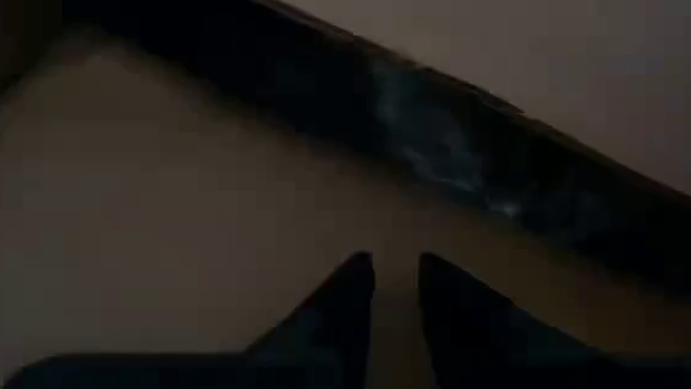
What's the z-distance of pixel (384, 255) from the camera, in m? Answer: Close to 0.107 m.
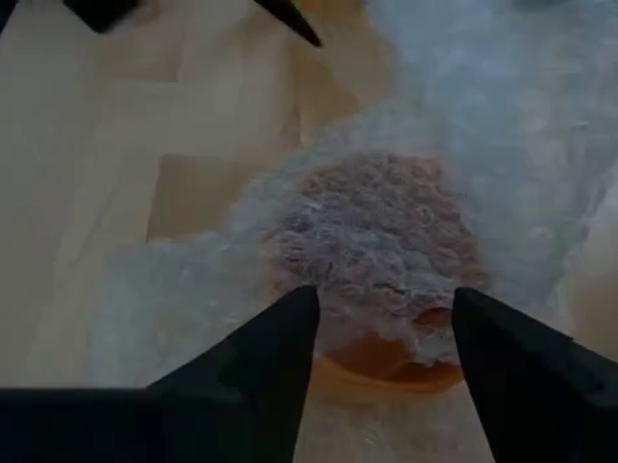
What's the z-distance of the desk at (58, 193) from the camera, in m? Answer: Close to 0.251 m.
